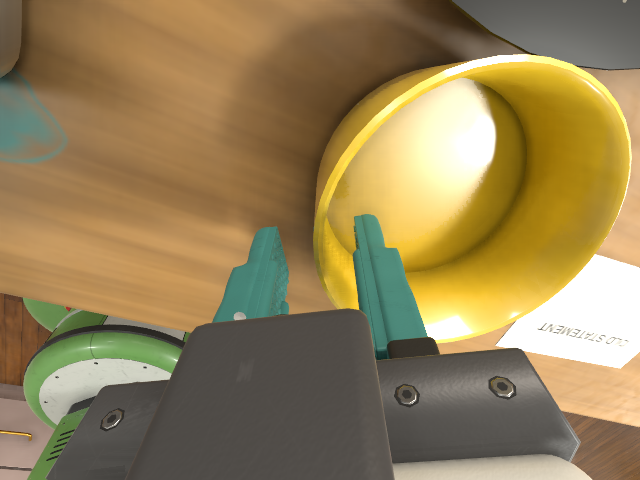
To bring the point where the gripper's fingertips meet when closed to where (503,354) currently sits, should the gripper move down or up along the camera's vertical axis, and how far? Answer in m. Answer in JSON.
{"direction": "down", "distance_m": 0.021}

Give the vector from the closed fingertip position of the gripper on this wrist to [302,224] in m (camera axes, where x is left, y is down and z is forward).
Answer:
(0.010, -0.012, 0.039)

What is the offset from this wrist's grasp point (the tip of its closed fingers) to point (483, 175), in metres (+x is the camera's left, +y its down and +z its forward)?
(-0.094, -0.040, 0.031)

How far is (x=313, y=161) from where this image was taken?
0.18 m

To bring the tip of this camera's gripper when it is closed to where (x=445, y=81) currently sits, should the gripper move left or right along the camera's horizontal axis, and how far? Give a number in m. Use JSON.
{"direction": "right", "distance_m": 0.043}

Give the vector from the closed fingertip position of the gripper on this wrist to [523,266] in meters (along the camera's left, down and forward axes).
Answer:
(-0.116, 0.012, 0.029)

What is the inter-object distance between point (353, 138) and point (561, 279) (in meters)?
0.14

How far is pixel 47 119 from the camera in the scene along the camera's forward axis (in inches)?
6.04

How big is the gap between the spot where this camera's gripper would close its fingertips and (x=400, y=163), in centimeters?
6.6

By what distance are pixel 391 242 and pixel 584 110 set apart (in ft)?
0.36

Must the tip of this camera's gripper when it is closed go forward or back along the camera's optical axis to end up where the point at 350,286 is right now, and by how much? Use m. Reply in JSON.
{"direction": "forward", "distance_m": 0.022}

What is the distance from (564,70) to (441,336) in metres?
0.13

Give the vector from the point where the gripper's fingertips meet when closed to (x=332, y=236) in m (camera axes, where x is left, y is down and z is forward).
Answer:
(-0.007, -0.005, 0.034)

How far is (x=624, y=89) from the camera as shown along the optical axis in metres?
0.18

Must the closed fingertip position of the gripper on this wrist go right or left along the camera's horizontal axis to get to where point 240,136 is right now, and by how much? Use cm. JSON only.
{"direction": "left", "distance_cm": 4.0}

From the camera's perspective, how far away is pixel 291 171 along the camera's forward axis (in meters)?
0.18

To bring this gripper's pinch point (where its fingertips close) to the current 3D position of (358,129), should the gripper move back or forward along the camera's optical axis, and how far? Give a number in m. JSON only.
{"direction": "back", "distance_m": 0.036}

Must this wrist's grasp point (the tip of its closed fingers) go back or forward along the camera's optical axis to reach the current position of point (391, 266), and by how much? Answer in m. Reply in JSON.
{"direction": "back", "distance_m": 0.045}

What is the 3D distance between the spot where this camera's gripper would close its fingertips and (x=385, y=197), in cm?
5.6

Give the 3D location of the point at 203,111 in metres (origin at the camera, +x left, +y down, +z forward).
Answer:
(0.056, -0.062, 0.159)
